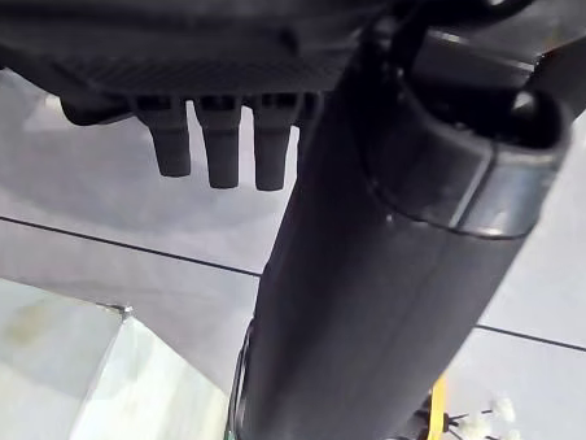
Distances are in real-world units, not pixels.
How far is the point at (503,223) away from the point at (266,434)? 6.4 cm
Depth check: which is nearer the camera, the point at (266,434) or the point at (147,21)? the point at (147,21)
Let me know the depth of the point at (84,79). 6.8 cm
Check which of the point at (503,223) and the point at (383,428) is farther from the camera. the point at (383,428)
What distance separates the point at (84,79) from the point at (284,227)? 4.3 cm
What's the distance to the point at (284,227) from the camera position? 6.8 cm
